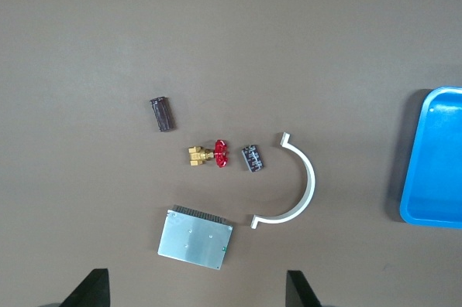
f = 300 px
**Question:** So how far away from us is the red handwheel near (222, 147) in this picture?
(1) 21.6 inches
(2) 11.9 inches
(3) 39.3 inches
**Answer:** 1

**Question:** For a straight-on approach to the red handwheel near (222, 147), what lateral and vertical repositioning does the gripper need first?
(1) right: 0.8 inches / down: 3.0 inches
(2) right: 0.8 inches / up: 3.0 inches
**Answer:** 2

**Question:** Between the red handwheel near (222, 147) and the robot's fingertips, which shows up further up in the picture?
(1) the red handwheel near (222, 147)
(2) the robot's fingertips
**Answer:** 1

